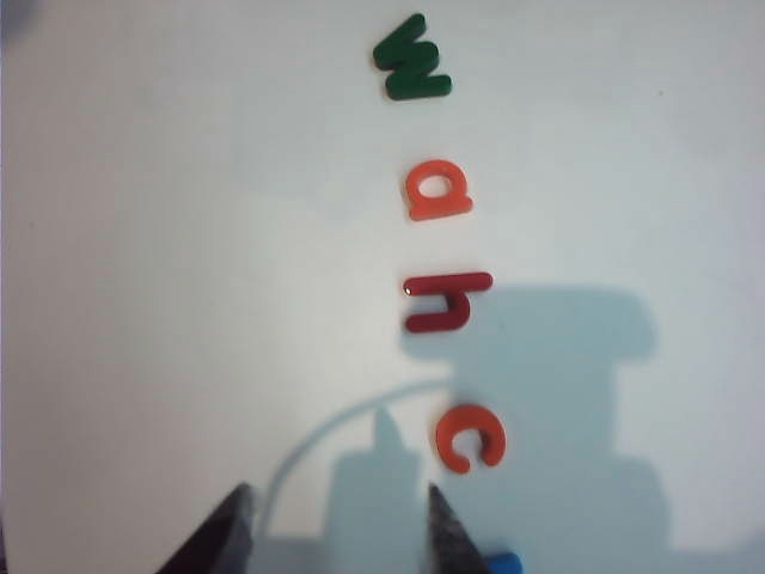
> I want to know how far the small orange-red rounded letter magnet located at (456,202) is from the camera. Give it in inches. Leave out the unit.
7.8
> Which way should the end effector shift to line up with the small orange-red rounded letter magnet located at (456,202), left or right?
right
